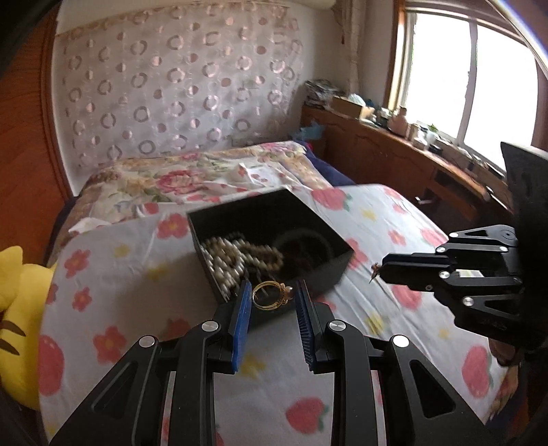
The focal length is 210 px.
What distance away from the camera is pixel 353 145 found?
5.001 feet

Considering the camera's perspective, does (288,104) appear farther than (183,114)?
Yes

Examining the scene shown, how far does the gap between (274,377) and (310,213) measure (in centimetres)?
17.2

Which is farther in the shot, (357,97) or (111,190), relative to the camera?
(357,97)

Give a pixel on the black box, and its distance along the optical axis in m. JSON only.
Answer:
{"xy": [337, 267], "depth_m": 0.188}

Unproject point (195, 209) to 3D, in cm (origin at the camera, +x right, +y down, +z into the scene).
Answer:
(-8.3, -2.5, 21.4)

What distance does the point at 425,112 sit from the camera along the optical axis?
49.54 inches

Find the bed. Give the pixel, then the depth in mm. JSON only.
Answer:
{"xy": [394, 220], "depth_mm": 341}

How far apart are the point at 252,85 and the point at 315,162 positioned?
1.13 meters

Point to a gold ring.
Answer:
(269, 295)

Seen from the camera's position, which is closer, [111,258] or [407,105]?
[111,258]

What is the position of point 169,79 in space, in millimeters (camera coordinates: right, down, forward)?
(-874, -1294, 1258)

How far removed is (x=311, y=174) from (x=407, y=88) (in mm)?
1459

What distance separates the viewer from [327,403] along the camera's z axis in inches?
5.11

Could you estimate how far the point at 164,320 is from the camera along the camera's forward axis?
0.575ft

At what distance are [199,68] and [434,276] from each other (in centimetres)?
201.3

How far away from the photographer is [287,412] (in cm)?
12.4

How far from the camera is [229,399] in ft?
0.42

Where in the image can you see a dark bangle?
(301, 245)

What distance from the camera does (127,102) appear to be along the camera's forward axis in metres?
1.20

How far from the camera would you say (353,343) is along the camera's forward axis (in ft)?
0.21
